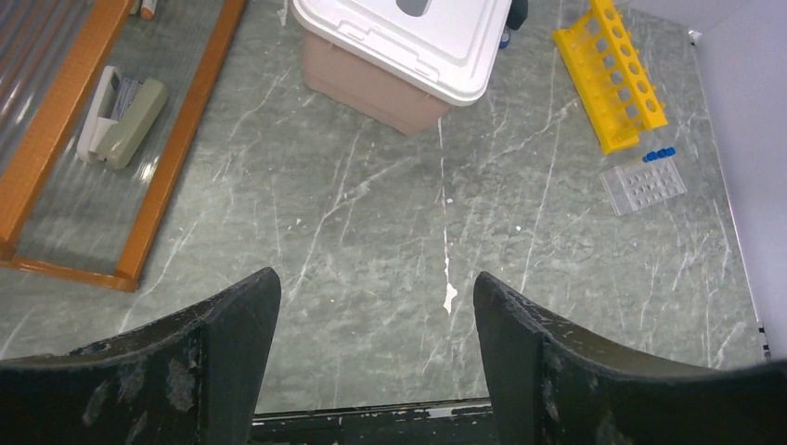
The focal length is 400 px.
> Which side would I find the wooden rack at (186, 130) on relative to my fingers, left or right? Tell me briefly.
Looks like left.
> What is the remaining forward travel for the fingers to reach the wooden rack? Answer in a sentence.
The wooden rack is 28 centimetres ahead.
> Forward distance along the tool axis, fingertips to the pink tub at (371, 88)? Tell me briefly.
33 centimetres ahead.
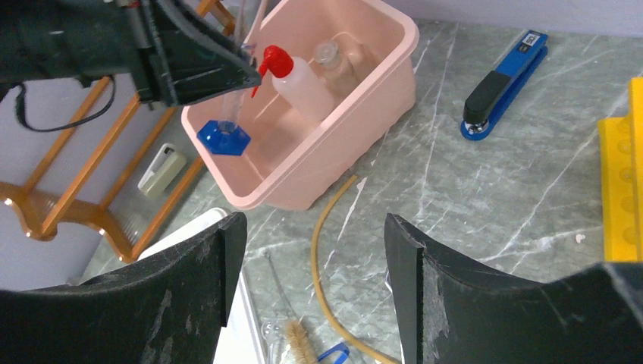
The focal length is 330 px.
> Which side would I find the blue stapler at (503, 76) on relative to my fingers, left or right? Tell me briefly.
Looks like right.
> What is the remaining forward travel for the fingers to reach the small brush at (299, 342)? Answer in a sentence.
The small brush at (299, 342) is 3 centimetres ahead.
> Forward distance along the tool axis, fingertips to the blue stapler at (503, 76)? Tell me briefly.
26 centimetres ahead.
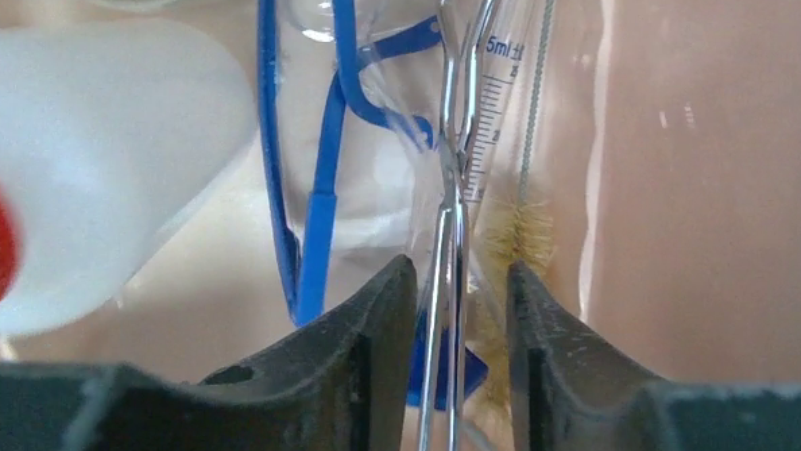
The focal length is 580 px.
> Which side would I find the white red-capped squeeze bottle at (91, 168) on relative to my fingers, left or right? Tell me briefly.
Looks like left.
